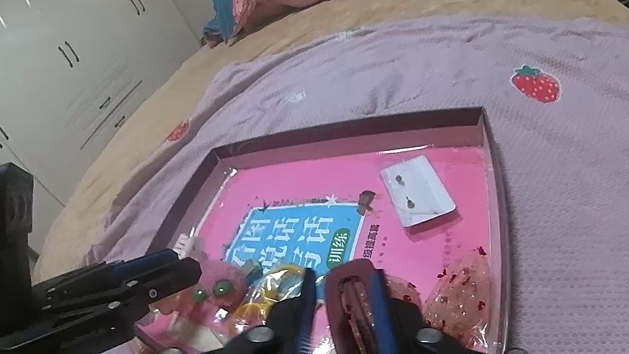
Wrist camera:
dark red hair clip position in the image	(351, 322)
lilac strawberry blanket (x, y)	(586, 226)
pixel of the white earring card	(418, 191)
